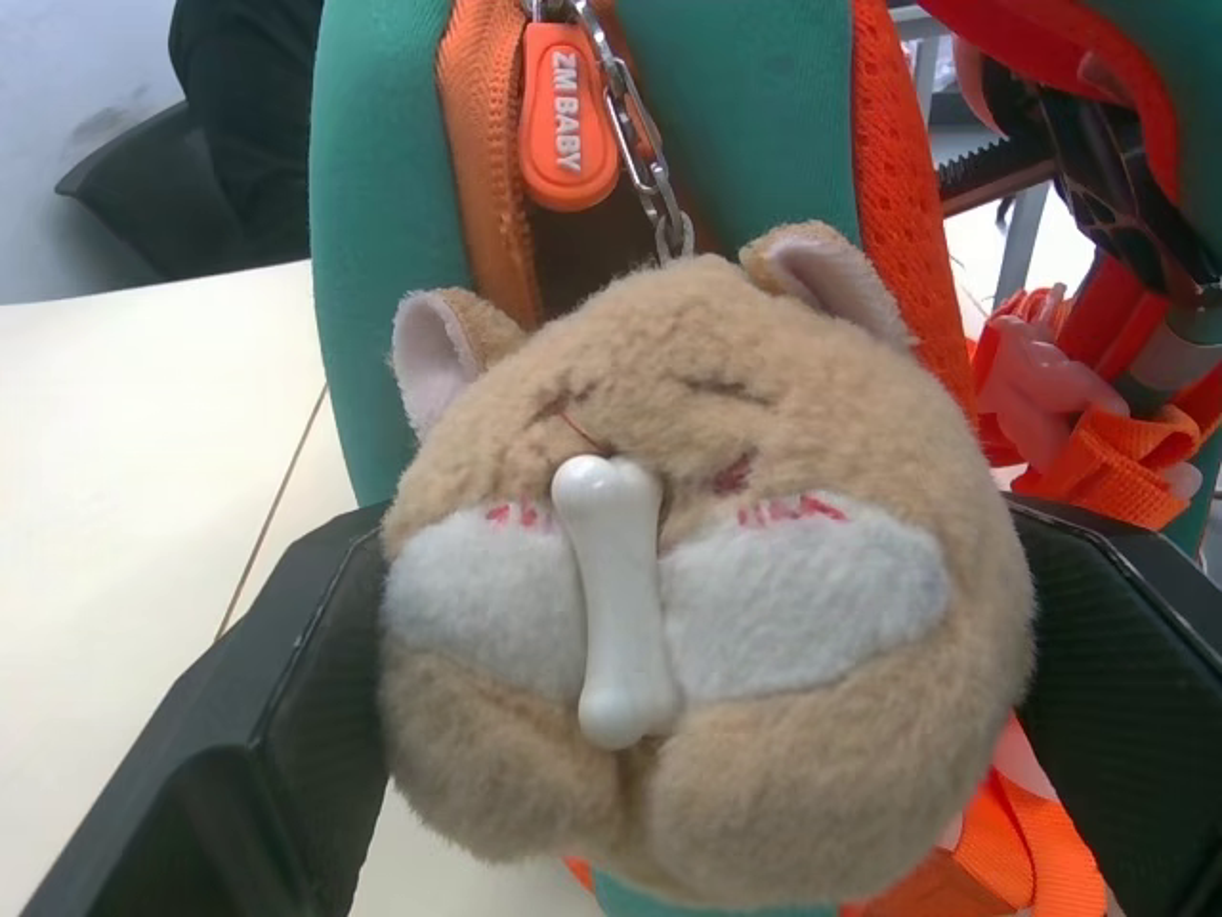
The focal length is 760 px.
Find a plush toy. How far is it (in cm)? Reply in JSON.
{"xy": [697, 575], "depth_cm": 6.7}
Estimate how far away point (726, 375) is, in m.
0.073
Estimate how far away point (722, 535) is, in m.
0.067
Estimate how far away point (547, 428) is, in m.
0.075
